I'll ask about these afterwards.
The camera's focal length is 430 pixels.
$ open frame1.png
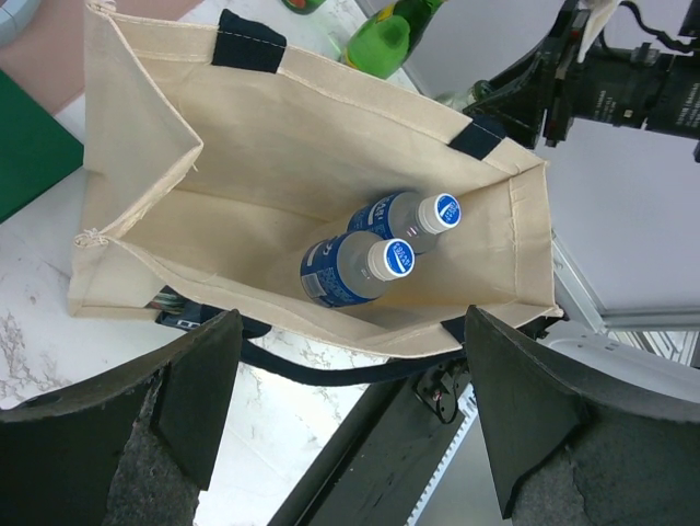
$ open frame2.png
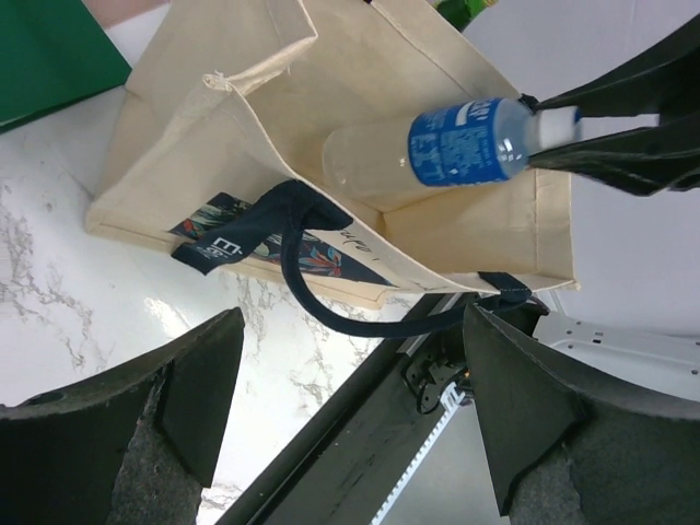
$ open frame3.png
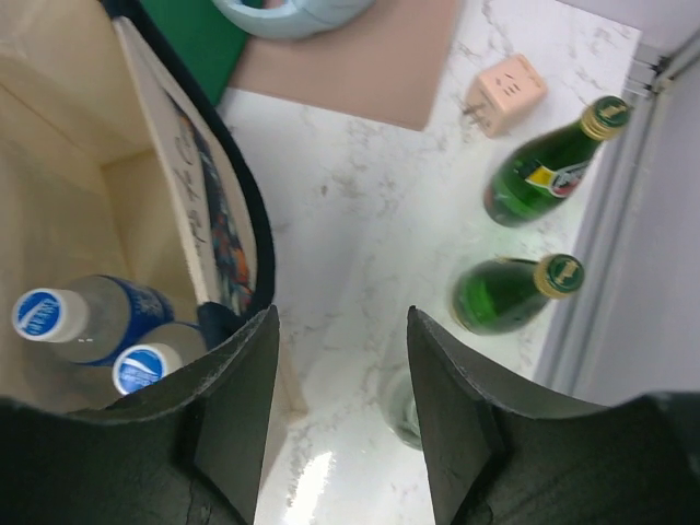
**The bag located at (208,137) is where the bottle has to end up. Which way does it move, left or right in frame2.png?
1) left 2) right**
1)

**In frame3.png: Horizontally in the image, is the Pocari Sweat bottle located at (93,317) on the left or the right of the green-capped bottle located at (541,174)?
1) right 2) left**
2)

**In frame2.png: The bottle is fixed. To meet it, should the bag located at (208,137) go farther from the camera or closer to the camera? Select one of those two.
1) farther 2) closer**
1)

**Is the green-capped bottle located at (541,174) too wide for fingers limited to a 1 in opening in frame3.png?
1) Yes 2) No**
1)

